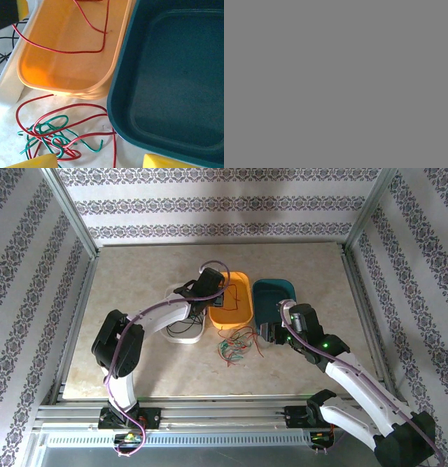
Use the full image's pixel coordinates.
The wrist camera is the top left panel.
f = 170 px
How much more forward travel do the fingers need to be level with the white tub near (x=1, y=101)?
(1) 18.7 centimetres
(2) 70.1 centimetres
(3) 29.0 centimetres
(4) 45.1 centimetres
1
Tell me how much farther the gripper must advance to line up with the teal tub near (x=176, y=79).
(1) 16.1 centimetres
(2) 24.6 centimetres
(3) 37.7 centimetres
1
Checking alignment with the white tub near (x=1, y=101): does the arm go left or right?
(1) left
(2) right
1
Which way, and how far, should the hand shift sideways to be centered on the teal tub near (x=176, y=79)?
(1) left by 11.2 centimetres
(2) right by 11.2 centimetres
2
